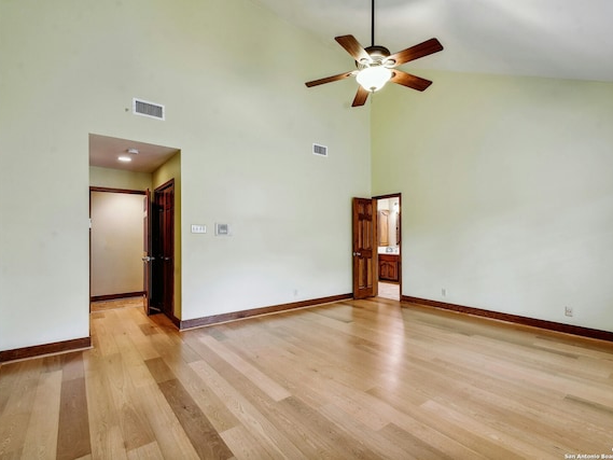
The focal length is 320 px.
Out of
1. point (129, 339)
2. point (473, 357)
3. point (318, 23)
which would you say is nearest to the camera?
point (473, 357)

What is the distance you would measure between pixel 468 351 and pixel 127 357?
153 inches

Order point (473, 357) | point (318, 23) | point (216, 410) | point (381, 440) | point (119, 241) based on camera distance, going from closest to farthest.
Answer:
point (381, 440) < point (216, 410) < point (473, 357) < point (318, 23) < point (119, 241)

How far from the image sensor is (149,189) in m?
5.90

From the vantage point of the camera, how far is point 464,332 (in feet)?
14.3

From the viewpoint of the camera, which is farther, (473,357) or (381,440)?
(473,357)

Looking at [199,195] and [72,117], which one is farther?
[199,195]

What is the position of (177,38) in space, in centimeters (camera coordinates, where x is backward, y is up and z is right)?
(-450, 271, -182)

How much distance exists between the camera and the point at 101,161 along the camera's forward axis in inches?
211

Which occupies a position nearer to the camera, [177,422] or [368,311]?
[177,422]

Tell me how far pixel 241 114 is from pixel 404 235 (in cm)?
380

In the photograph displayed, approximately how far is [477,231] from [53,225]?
5991 mm

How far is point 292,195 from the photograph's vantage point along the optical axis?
5.72 m

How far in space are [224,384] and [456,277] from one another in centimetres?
433

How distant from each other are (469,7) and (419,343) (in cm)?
398

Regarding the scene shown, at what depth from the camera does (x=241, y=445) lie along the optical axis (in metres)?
2.06

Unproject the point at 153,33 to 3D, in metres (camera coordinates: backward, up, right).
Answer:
(-4.32, 2.66, -2.07)

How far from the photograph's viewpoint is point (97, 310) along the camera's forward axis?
18.9ft

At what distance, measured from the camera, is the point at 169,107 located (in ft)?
14.6

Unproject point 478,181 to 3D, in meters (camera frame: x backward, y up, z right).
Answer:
(-5.19, 0.81, 2.87)

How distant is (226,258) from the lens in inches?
195

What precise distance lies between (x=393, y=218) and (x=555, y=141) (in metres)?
6.84

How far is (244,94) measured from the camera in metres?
5.13
